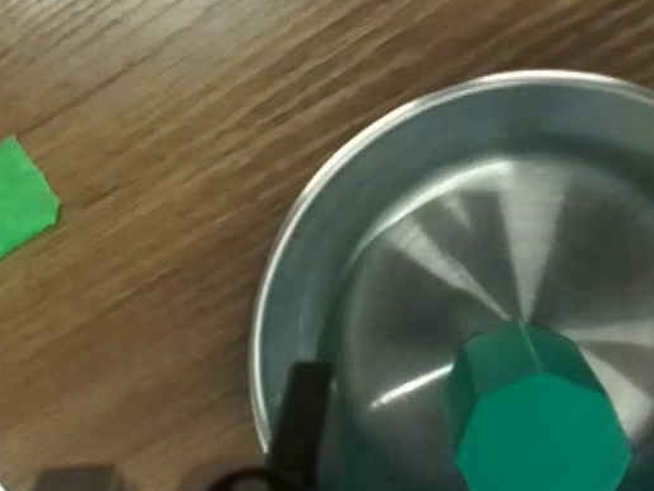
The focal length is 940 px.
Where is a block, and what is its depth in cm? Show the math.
Pixel: (543, 454)
Endpoints: (455, 459), (607, 396)
Size in pixels = √((607 - 455)² + (459 - 396)²) = 165 px
Real size ≈ 3.4 cm
Distance from the camera = focal length × real size / size in pixels = 940 × 3.4 / 165 = 19.4 cm
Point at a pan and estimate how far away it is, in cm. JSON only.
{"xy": [502, 214], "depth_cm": 23.2}
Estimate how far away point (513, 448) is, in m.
0.194
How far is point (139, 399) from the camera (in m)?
0.245
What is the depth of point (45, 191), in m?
0.230
